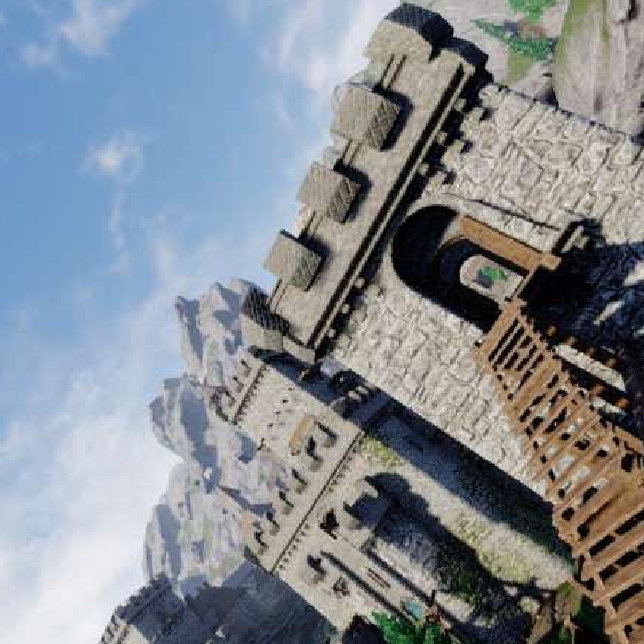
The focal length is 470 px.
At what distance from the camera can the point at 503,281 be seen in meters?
51.0

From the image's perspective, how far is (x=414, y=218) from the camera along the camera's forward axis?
53.0 ft

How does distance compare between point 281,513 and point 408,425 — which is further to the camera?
point 408,425

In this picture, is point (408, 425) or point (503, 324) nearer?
point (503, 324)

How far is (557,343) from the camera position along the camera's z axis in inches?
564

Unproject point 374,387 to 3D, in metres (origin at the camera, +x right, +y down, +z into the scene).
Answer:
(6.01, 7.72, 54.73)

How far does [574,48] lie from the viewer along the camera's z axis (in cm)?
6670

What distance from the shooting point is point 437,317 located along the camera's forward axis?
1528 cm

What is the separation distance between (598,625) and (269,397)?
130 feet

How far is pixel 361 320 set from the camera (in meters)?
16.2

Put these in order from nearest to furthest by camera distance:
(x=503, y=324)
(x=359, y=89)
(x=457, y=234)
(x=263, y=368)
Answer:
1. (x=503, y=324)
2. (x=359, y=89)
3. (x=457, y=234)
4. (x=263, y=368)

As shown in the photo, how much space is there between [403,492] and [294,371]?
2355 centimetres

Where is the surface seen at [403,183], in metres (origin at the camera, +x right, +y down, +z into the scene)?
(2.54, -4.36, 15.28)

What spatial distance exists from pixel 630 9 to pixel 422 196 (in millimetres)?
61308

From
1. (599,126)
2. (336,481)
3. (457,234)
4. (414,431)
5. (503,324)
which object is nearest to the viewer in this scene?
(503,324)

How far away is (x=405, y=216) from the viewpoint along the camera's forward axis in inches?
614

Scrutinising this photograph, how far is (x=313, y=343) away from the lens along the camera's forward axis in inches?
656

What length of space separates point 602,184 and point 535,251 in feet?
7.69

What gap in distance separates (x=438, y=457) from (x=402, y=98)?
39491mm

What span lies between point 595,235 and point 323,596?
45970 mm

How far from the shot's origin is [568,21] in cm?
6739

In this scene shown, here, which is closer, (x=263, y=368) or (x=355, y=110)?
(x=355, y=110)

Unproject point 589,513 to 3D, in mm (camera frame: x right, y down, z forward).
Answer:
(4278, 3093, 7764)
